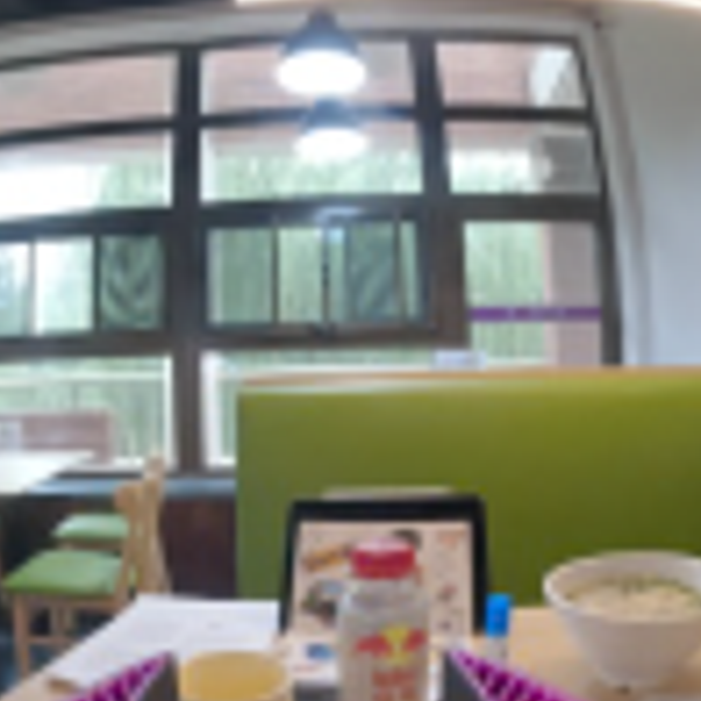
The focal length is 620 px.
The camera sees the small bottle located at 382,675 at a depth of 361 millimeters.
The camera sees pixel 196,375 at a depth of 3139 millimeters.
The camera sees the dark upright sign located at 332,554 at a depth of 729 millimeters.
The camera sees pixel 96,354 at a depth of 3083 millimeters.
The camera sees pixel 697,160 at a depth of 2175 millimeters.
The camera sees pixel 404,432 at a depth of 1280 millimeters.
